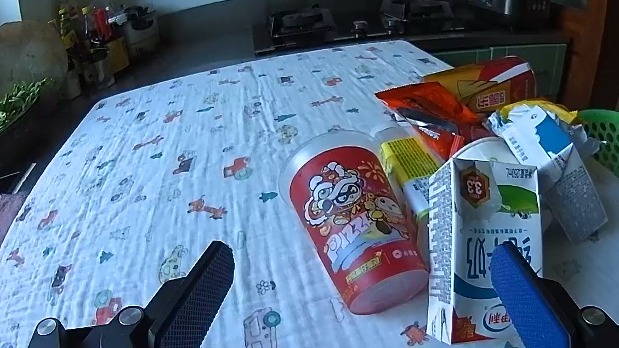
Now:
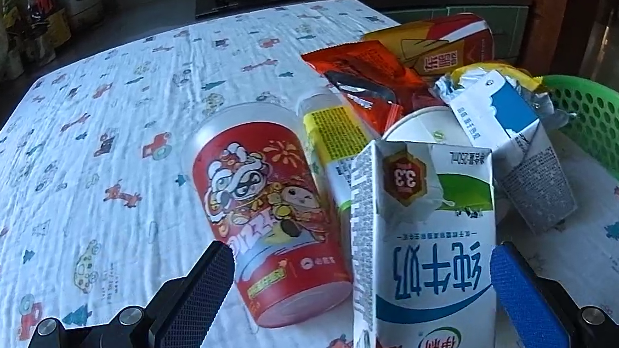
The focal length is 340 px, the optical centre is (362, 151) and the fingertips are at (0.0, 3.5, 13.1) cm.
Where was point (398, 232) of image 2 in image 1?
[470, 227]
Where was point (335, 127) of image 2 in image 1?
[409, 154]
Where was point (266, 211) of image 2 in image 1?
[363, 214]
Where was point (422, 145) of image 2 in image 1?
[486, 163]
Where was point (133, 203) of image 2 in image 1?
[219, 215]
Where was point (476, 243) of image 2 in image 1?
[527, 238]
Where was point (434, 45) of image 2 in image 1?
[485, 86]
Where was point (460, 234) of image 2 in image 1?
[514, 231]
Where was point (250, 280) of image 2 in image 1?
[349, 268]
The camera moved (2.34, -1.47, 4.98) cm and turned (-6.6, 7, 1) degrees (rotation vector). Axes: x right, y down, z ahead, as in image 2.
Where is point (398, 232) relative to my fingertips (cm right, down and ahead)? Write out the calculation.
In image 1: (470, 227)
Lens distortion: small
Without the rotation = (470, 227) rotated by (6.6, -7, -1) degrees = (425, 184)
Parallax in y = 184 - 232 = -48 px
Pixels from centre = 184 - 151 = 33 px
Depth = (focal length · move down - pixels from centre · move ahead) / parallax = (340 · (-1.47) - 33 · 4.98) / (-48) = (-499.8 - 164.34) / (-48) = -664.14 / (-48) = 13.8 cm
Right of the camera = (x - centre x) · depth / focal length = (398 - 362) · 13.8 / 340 = 1.5 cm
Down from the camera = (y - centre y) · depth / focal length = (232 - 151) · 13.8 / 340 = 3.3 cm
Offset = (right, down, depth) - fingertips = (1.5, 3.3, 13.8) - (0.0, 3.5, 13.1) = (1.5, -0.2, 0.7) cm
Between the fingers? maybe
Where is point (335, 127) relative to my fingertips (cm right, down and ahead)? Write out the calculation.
In image 1: (409, 154)
Lens distortion: small
Without the rotation = (409, 154) rotated by (6.6, -7, -1) degrees = (367, 114)
Parallax in x = 367 - 335 = 32 px
Pixels from centre = 367 - 362 = 5 px
Depth = (focal length · move right - pixels from centre · move ahead) / parallax = (340 · 2.34 - 5 · 4.98) / 32 = (795.6 - 24.9) / 32 = 770.7 / 32 = 24.1 cm
Right of the camera = (x - centre x) · depth / focal length = (335 - 362) · 24.1 / 340 = -1.9 cm
Down from the camera = (y - centre y) · depth / focal length = (127 - 151) · 24.1 / 340 = -1.7 cm
Offset = (right, down, depth) - fingertips = (-1.9, -1.7, 24.1) - (0.0, 3.5, 13.1) = (-1.9, -5.2, 11.0) cm
Between the fingers? no
